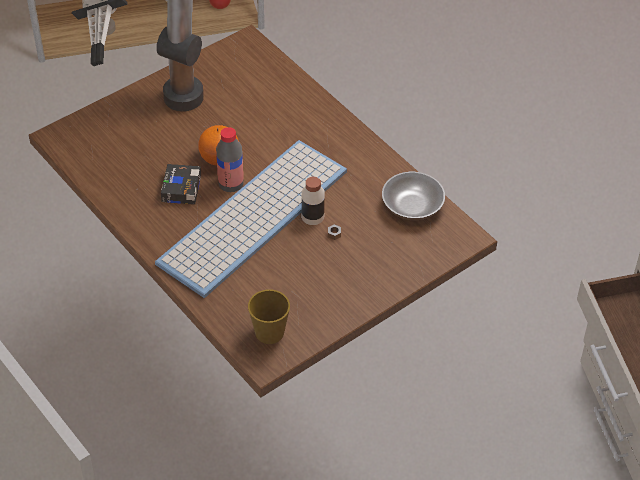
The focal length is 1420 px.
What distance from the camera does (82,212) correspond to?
13.361 ft

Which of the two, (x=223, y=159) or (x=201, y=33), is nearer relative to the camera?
(x=223, y=159)

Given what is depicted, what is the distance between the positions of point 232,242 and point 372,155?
1.251 ft

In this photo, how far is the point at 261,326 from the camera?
2.592m

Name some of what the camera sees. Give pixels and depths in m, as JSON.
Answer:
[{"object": "bottle", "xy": [313, 201], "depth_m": 2.785}, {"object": "cup", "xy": [269, 315], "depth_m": 2.664}]

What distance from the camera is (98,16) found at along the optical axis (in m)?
2.700

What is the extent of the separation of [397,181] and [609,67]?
1829 millimetres

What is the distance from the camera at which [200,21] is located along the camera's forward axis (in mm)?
4603

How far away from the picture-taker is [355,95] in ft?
14.442

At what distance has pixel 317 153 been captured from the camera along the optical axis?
2949 mm

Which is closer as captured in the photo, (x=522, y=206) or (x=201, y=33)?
(x=522, y=206)

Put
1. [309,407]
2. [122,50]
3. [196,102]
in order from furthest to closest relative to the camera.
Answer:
[122,50] > [309,407] > [196,102]

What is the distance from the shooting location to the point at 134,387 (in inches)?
144.73

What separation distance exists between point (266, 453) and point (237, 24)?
1.621 metres

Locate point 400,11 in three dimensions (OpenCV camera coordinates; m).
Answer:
(0.264, -0.751, 4.666)

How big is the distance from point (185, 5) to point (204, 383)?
117.7 cm

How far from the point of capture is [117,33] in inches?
179.56

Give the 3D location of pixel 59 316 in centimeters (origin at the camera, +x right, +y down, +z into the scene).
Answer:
(-70.2, 20.6, 382.6)
